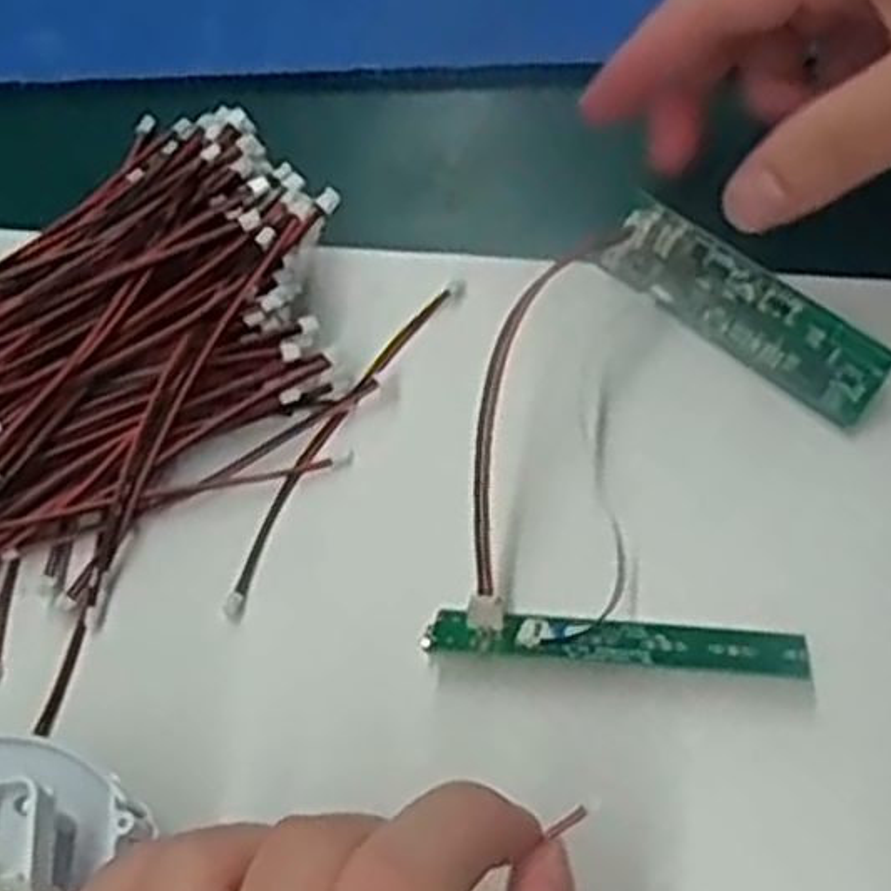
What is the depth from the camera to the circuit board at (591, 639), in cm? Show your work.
Edge pixels: (428, 624), (809, 651)
Physical span across the view ≈ 8.7 cm
Apparent span = sqrt((809 - 428)^2 + (651 - 624)^2) = 382 px
Focal length ≈ 1230 px
Distance from the camera = focal length * physical span / apparent span = 1230 * 8.7 / 382 = 28.0 cm
